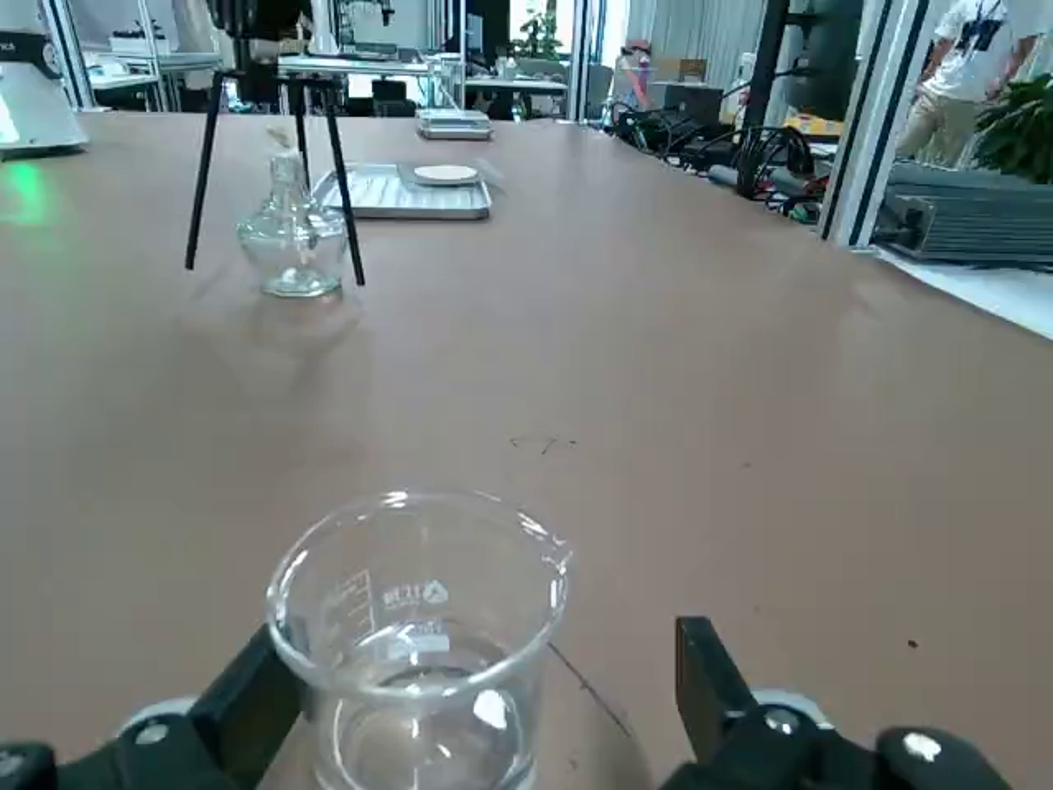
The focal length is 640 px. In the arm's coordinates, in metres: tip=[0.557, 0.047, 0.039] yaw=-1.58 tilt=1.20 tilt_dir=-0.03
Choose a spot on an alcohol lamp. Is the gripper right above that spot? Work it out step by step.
Alcohol lamp: at (295, 246)
Going straight down, the gripper lands at: (493, 620)
Offset right in the image ≈ -0.154 m
Offset up in the image ≈ 0.328 m
Image right, in the arm's axes = (cos(yaw), sin(yaw)) = (cos(-1.58), sin(-1.58)) = (-0.009, -1.000)
Image up, in the arm's axes = (-sin(yaw), cos(yaw)) = (1.000, -0.009)
Move = offset right * image right + offset up * image up = -0.154 * (-0.009, -1.000) + 0.328 * (1.000, -0.009) = (0.329, 0.151) m
Goal = tip + move = (0.557, 0.047) + (0.329, 0.151) = (0.886, 0.198) m
Length of the move = sqrt(0.329^2 + 0.151^2) = 0.362 m
Lined up (within 0.02 m)? 0.362 >= 0.02, so no
